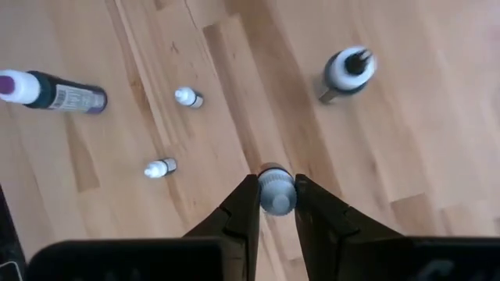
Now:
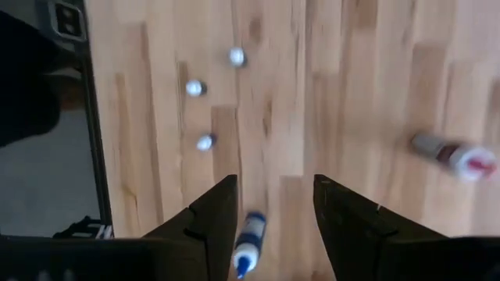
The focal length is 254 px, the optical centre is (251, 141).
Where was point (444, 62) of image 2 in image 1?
[434, 211]
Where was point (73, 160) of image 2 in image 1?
out of view
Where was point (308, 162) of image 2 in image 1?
out of view
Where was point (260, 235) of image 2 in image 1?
out of view
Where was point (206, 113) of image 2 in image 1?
out of view
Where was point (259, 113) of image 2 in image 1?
out of view
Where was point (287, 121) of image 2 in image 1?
out of view
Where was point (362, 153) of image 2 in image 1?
out of view
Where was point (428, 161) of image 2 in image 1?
out of view
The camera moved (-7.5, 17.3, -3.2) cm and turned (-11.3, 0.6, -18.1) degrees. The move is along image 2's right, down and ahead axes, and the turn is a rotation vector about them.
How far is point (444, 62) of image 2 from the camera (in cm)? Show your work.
Same point in image 1: (434, 211)
Lens distortion: small
Corrected for the turn = (434, 211) rotated by (11.3, -0.6, 18.1) degrees = (399, 209)
Shift in y = 209 - 62 = 147 px
Pixels from centre = 209 - 141 = 68 px
Depth = (focal length * move down - pixels from centre * move ahead) / shift = (254 * 17.3 - 68 * (-3.2)) / 147 = (4394.2 - (-217.6)) / 147 = 4611.8 / 147 = 31.4 cm
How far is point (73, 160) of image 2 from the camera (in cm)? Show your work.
Same point in image 1: out of view, so can't triangulate
Depth by eye: about 41.5 cm
